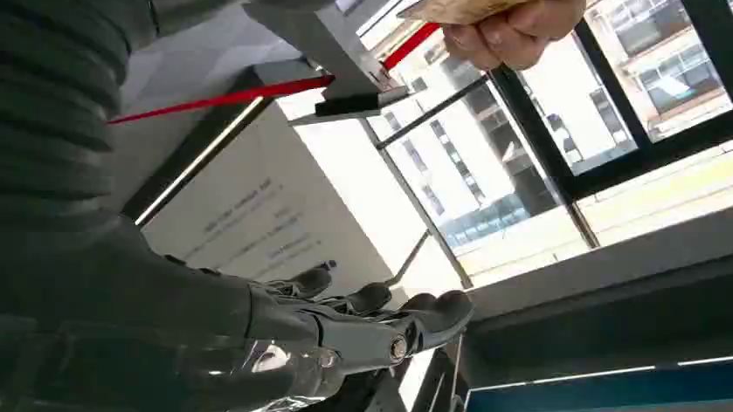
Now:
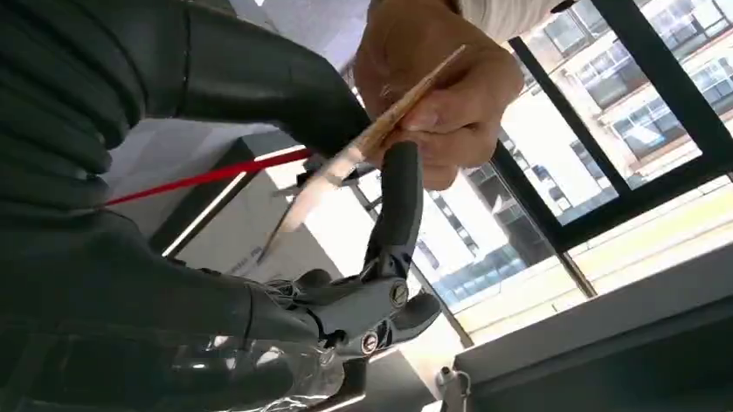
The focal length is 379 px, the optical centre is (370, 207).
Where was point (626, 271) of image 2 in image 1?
[631, 226]
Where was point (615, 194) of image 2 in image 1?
[633, 147]
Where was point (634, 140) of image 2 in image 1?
[659, 93]
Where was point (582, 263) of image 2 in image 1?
[588, 214]
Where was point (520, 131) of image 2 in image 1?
[540, 79]
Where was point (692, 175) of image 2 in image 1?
[712, 133]
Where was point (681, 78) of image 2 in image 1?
[727, 23]
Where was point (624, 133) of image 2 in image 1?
[649, 84]
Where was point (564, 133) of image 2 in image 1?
[586, 82]
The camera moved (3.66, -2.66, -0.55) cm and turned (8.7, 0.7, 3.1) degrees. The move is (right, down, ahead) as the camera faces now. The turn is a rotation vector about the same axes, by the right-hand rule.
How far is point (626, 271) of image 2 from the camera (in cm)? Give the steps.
Same point in image 1: (631, 226)
Lens distortion: small
Corrected for the turn = (631, 226) rotated by (-8.7, -0.7, -3.1) degrees = (631, 270)
Parallax in x = 631 − 626 = 5 px, too small to triangulate
Depth by eye ≈ 358.9 cm
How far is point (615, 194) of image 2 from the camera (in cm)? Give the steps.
Same point in image 1: (633, 147)
Lens distortion: small
Corrected for the turn = (633, 147) rotated by (-8.7, -0.7, -3.1) degrees = (620, 192)
Parallax in x = 620 − 615 = 5 px, too small to triangulate
Depth by eye ≈ 349.4 cm
